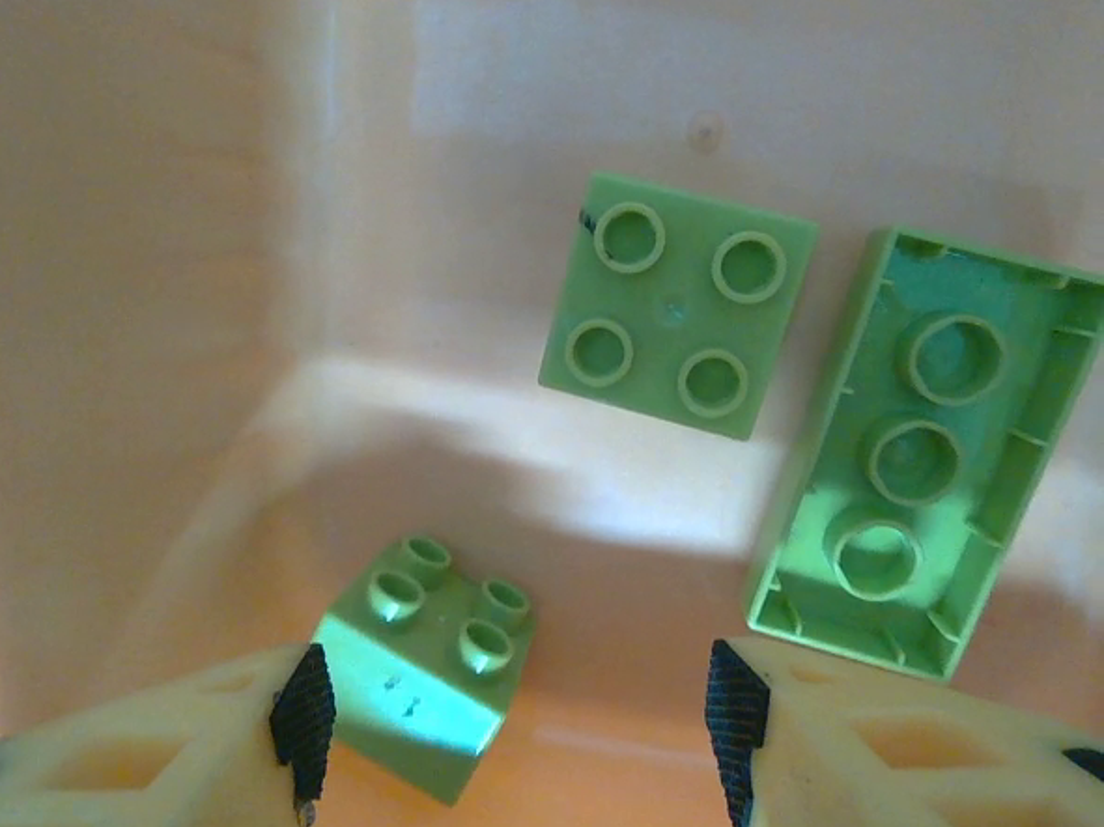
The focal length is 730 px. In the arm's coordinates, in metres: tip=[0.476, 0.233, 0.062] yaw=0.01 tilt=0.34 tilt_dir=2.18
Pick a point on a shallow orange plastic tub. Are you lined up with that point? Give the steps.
Shallow orange plastic tub: pixel (113, 325)
Going straight down, the gripper lands at: (561, 557)
Error right in the picture ~ -0.052 m
Error up in the picture ~ 0.046 m
Picture right, in the arm's axes = (cos(yaw), sin(yaw)) = (cos(0.01), sin(0.01)) = (1.000, 0.010)
Picture up, in the arm's axes = (-sin(yaw), cos(yaw)) = (-0.010, 1.000)
Move = error right * picture right + error up * picture up = -0.052 * (1.000, 0.010) + 0.046 * (-0.010, 1.000) = (-0.052, 0.045) m
Goal = tip + move = (0.476, 0.233) + (-0.052, 0.045) = (0.424, 0.278) m
Length of the move = sqrt((-0.052)**2 + 0.045**2) = 0.069 m
Lined up (within 0.02 m)? 0.069 >= 0.02, so no
